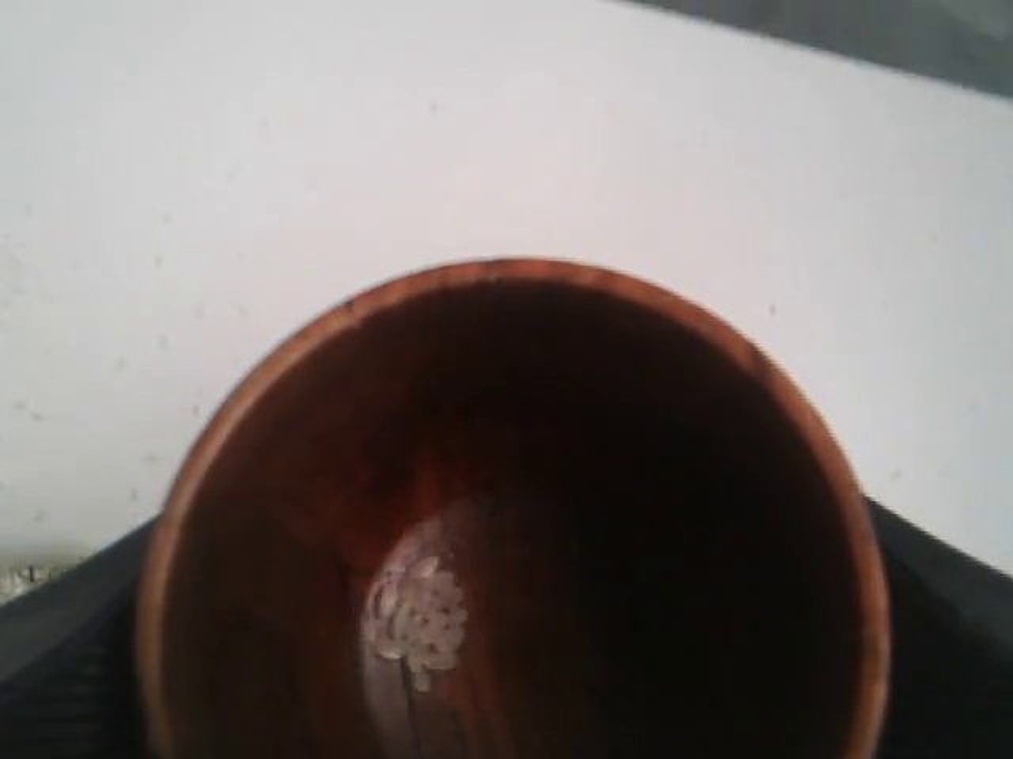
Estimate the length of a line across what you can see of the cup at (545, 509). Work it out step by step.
True span ≈ 7.6 cm
Endpoints: (163, 509), (866, 509)
Apparent span = 866 - 163 = 703 px
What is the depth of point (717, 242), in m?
0.346
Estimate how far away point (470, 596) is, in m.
0.136
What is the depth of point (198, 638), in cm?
8.8
